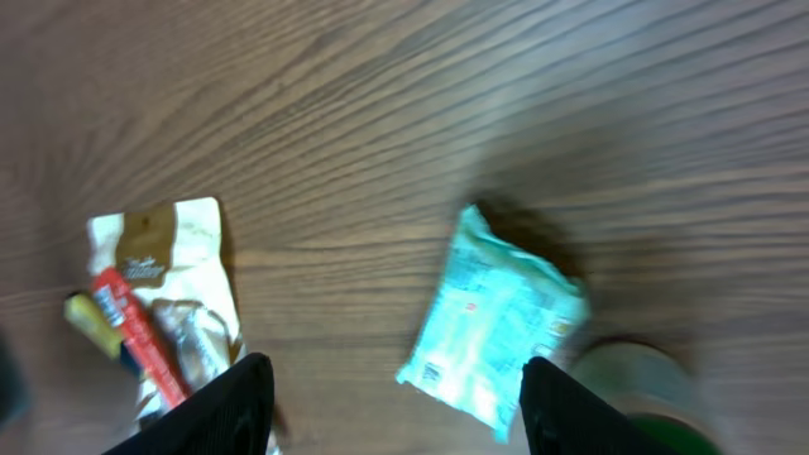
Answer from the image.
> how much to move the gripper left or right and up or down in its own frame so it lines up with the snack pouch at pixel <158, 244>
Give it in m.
Left 0.187 metres, down 0.071 metres.
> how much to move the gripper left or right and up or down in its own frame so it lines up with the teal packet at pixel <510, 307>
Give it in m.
Right 0.055 metres, down 0.054 metres.
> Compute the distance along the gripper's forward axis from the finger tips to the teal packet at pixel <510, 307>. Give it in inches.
4.0 inches.
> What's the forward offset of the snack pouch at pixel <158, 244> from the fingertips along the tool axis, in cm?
20.5 centimetres.
